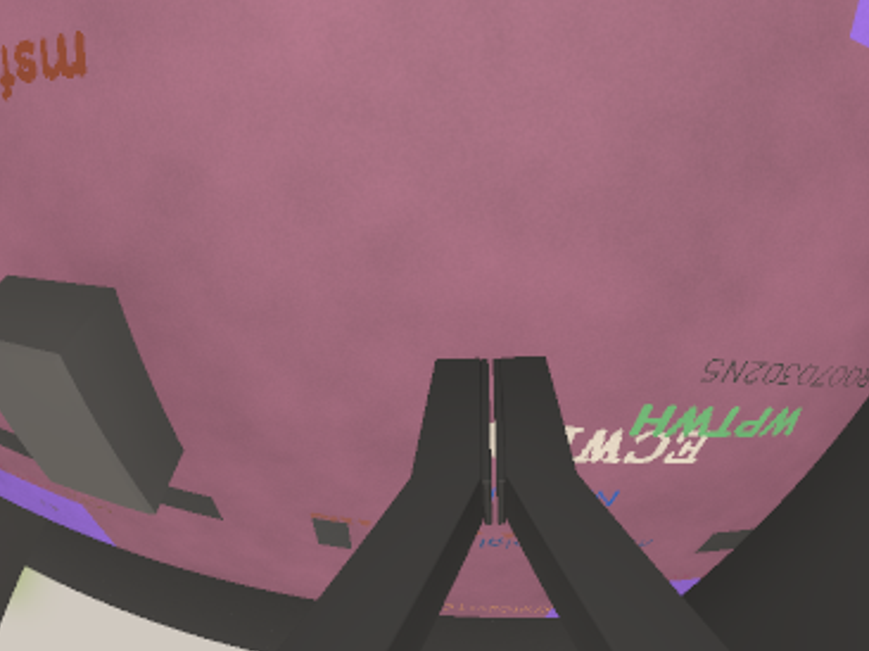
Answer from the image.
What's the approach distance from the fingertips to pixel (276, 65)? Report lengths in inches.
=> About 0.4in
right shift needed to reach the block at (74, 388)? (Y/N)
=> N
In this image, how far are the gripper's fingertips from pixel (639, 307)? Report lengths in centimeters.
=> About 3.5cm
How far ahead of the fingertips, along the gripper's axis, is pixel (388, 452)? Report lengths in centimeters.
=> About 1.4cm
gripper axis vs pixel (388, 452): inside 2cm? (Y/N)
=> N
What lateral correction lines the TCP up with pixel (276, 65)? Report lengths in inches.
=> 1.4in left
